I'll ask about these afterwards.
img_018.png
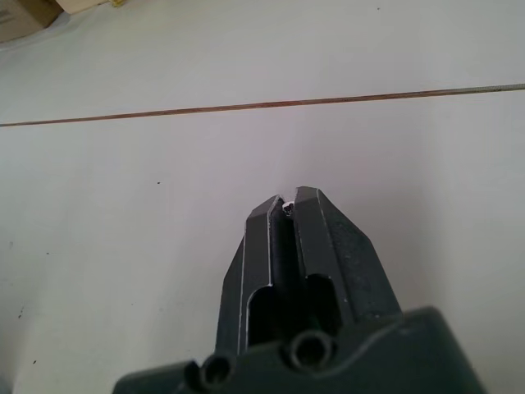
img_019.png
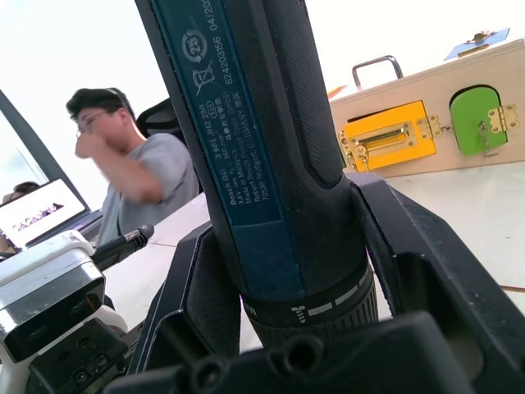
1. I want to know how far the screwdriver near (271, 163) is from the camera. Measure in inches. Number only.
2.6
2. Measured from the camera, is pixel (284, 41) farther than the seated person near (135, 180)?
Nope.
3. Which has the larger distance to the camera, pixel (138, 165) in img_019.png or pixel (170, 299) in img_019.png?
pixel (138, 165) in img_019.png
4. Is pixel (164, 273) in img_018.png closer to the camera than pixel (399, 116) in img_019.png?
Yep.
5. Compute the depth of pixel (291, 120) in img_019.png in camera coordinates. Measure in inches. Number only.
2.5
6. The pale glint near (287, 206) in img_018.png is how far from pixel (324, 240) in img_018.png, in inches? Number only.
0.8
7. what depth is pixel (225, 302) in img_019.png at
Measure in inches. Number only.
3.0
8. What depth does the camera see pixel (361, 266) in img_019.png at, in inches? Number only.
3.1
